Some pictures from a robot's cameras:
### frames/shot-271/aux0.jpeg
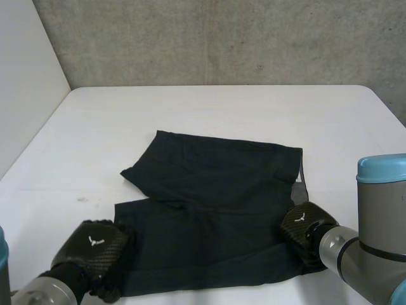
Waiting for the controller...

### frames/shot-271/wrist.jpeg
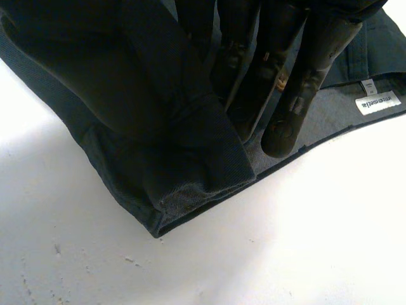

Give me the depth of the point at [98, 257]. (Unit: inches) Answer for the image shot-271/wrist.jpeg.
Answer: The estimated depth of the point at [98, 257] from the camera is 4.5 inches.
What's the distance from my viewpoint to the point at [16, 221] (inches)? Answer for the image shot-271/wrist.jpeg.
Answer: The distance from the camera to the point at [16, 221] is 4.2 inches.
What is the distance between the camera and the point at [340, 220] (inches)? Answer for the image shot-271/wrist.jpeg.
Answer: Looking through the camera, the point at [340, 220] is about 6.9 inches away.
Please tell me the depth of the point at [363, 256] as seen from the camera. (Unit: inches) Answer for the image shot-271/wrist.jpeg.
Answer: The distance between the lens and the point at [363, 256] is 6.9 inches.
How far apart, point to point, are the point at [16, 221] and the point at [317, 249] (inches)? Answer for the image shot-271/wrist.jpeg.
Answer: The vector from the point at [16, 221] to the point at [317, 249] has a length of 6.7 inches.
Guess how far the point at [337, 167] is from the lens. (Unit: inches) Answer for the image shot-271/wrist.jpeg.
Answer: From the lens, the point at [337, 167] is about 7.6 inches away.
